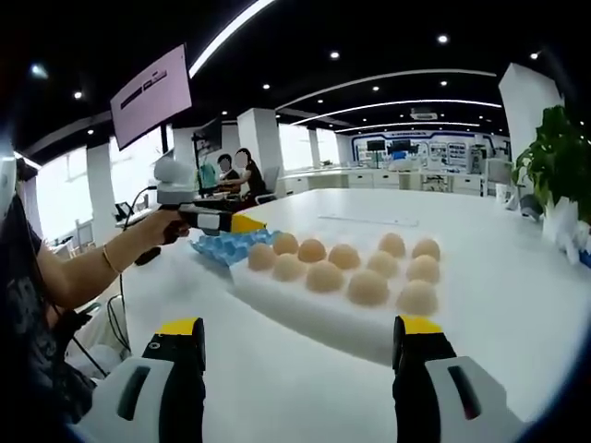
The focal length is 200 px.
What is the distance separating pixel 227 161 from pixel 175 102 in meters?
2.29

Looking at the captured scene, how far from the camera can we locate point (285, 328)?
7.80 inches

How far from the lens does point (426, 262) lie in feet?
0.60

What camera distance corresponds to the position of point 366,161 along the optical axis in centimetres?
580.6

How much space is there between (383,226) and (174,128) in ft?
18.17

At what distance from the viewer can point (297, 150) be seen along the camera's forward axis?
5975 mm

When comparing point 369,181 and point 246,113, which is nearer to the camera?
point 369,181

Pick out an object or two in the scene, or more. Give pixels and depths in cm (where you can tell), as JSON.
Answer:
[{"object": "blue egg tray", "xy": [222, 247], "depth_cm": 38.2}, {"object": "potted plant", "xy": [559, 161]}, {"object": "white tray", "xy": [277, 300], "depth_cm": 22.0}, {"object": "wall screen", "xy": [150, 97]}]

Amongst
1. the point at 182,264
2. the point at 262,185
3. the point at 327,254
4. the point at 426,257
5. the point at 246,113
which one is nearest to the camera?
the point at 426,257

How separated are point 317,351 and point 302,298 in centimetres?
5.9

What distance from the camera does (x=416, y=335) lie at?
0.07 m

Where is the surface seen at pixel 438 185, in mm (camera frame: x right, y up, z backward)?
(3952, 1216, -4396)

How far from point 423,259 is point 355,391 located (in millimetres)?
155

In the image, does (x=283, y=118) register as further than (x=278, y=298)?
Yes

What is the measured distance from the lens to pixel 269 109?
432.9 centimetres

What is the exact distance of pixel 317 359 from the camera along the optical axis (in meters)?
0.15

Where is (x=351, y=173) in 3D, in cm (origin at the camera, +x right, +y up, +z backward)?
(82.5, 87.1, -287.8)

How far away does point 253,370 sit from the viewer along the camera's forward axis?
14.3cm
